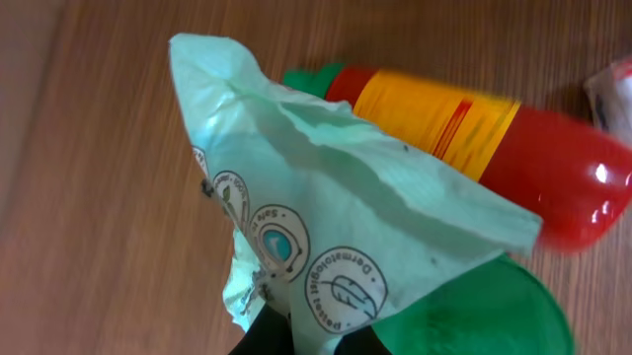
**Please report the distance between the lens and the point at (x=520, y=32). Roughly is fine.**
Approximately 21 centimeters.

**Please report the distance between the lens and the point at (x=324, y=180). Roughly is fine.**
Approximately 8 centimeters.

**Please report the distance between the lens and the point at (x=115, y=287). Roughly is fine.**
Approximately 25 centimeters.

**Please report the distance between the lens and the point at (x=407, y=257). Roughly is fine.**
Approximately 7 centimeters.

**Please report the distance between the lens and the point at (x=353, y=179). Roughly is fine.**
Approximately 8 centimeters.

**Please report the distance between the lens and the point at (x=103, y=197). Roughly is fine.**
Approximately 27 centimeters.

